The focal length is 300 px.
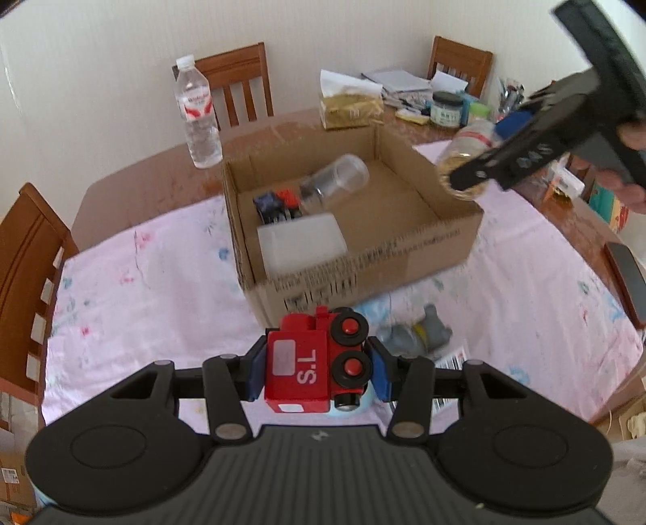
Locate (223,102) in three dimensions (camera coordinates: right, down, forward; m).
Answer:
(-0.409, -0.713, 1.078)

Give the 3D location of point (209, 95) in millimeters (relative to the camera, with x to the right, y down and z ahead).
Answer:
(-194, -311, 439)

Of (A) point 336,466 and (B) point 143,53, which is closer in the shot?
(A) point 336,466

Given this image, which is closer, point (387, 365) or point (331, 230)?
point (387, 365)

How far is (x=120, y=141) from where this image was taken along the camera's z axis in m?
1.015

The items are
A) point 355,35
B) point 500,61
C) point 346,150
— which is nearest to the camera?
point 346,150

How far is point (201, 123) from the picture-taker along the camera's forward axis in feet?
1.499

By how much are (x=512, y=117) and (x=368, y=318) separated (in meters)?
0.247

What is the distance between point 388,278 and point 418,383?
0.706 feet

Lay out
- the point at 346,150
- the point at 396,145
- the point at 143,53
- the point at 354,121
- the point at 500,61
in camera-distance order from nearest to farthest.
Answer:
the point at 396,145, the point at 346,150, the point at 354,121, the point at 143,53, the point at 500,61

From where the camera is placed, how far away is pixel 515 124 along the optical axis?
213 mm

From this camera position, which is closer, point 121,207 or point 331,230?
point 331,230

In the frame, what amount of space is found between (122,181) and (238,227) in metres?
0.444

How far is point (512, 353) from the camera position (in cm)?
25.6

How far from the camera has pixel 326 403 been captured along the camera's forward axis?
0.119 meters

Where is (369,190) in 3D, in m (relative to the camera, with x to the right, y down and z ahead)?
(0.071, -0.116, 0.415)

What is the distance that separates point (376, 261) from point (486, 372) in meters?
0.185

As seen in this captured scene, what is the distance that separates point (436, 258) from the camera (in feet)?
0.977

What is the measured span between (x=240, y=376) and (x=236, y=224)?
238mm

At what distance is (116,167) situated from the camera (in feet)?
3.550

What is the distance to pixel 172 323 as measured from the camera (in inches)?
11.90

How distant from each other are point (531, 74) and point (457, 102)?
77.0 cm

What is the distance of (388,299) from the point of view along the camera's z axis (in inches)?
12.23
